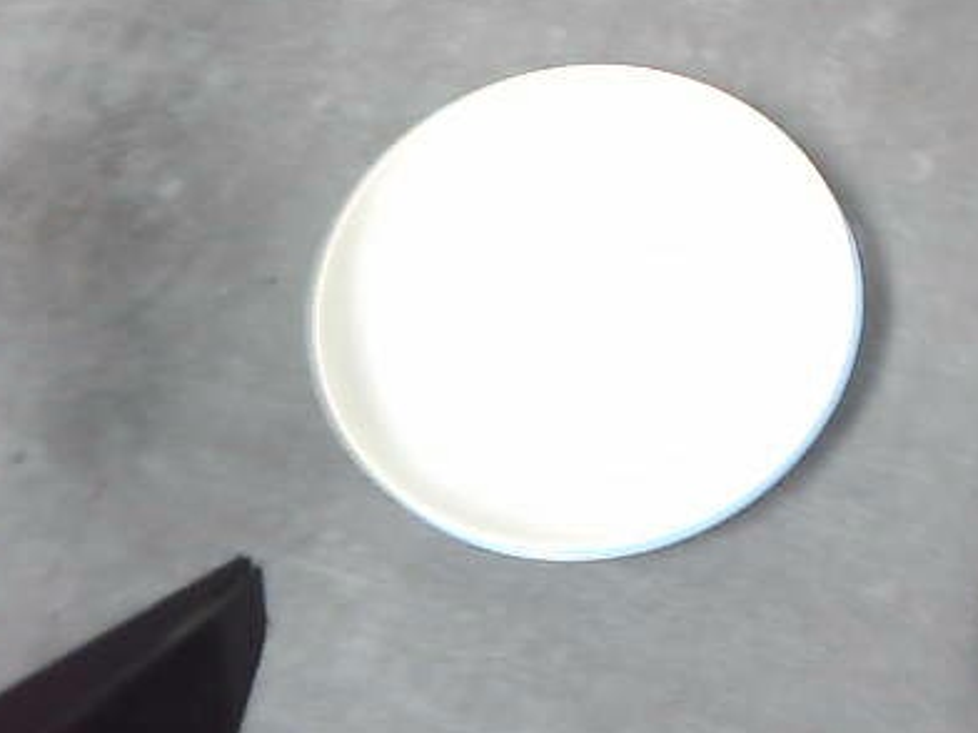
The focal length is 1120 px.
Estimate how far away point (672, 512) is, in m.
0.390
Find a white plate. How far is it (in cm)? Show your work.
Position in the image: (587, 287)
Endpoints: (339, 435), (828, 191)
Size in pixels = √((828 - 339)² + (435 - 191)²) = 546 px
Physical size ≈ 20.6 cm
Depth = focal length · physical size / size in pixels = 1120 · 20.6 / 546 = 42.3 cm
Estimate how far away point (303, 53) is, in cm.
54.3
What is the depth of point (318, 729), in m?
0.387
